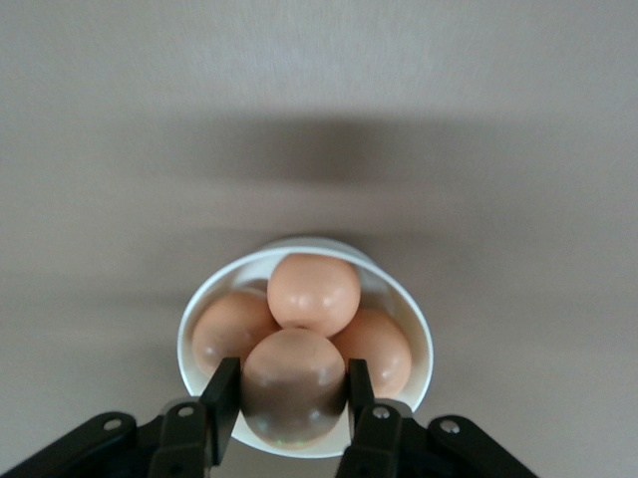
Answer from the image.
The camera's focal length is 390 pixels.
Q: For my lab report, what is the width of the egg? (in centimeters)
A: 3.8 centimetres
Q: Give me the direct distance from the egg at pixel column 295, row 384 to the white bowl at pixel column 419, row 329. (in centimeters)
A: 7.2 centimetres
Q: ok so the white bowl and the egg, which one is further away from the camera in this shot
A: the white bowl
